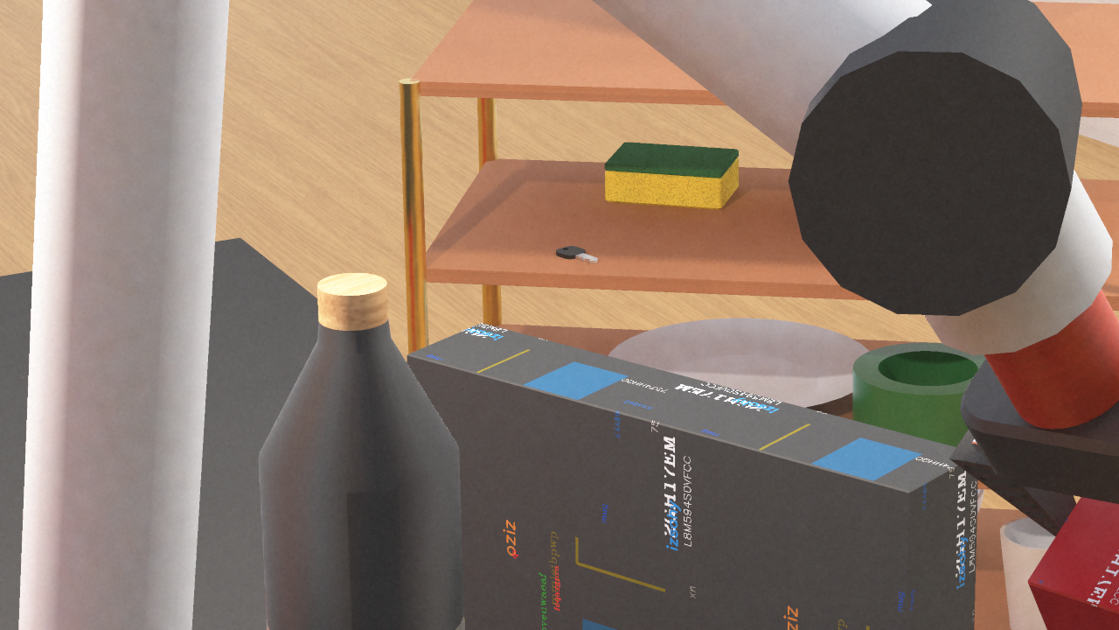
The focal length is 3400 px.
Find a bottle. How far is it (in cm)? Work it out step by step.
Location: (360, 483)
Edge pixels: (259, 456), (458, 449)
Size in pixels = √((458 − 259)² + (456 − 449)²) = 199 px
True size ≈ 8.6 cm
Depth = focal length × true size ÷ size in pixels = 3400 × 8.6 ÷ 199 = 146.9 cm
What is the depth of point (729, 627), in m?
1.633
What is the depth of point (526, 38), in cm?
259.1
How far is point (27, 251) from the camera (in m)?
4.447
